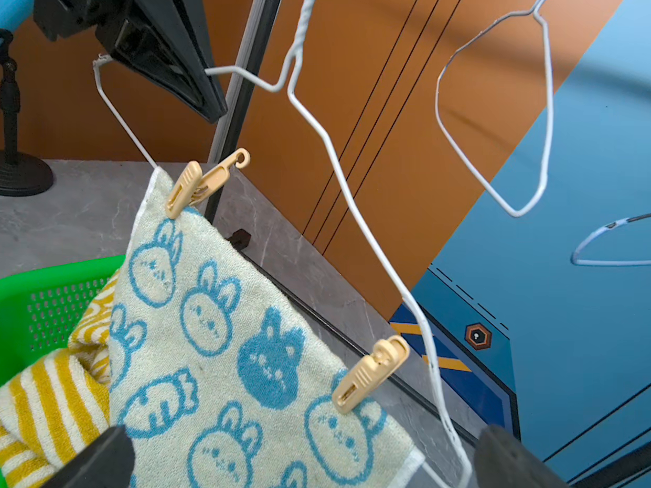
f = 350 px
Input: To place a caption next to the clothespin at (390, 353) outside the gap between the clothespin and the gripper, should it sit to the right or left of the clothespin?
Output: Right
Input: If the camera had to face the green basket at (12, 322) squarely, which way would it rotate, left or right?
Output: Left
Input: Could a small rightward step, from the camera's view, help line the gripper up with the clothespin?
Output: Yes
